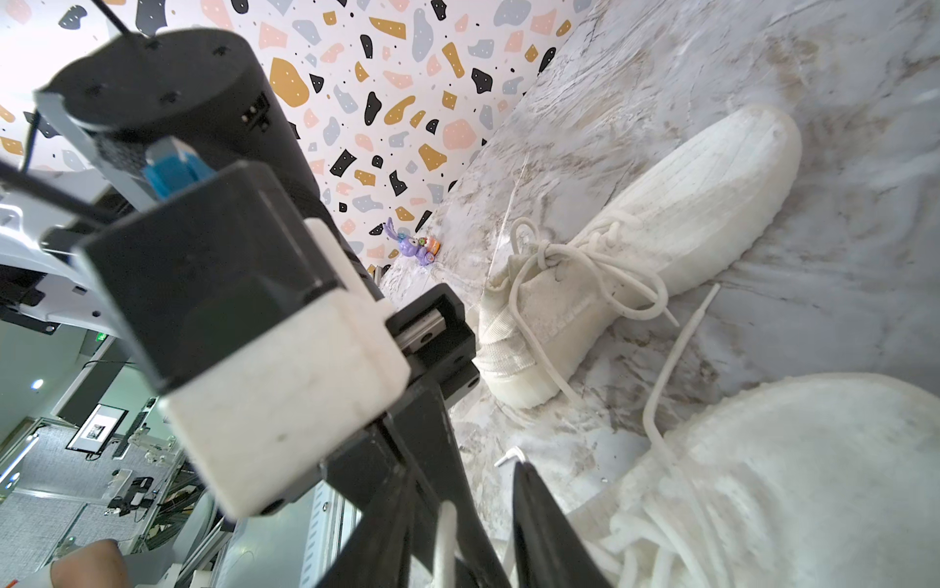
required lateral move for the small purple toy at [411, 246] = left
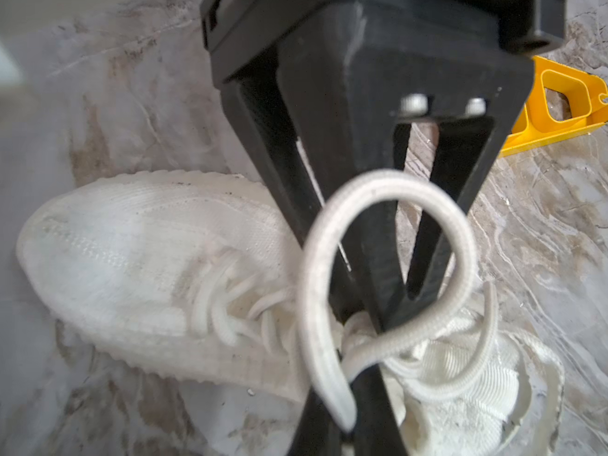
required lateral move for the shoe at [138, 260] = left
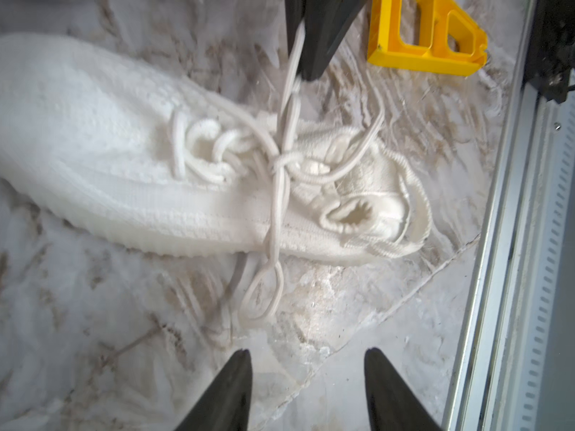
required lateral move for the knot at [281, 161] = left
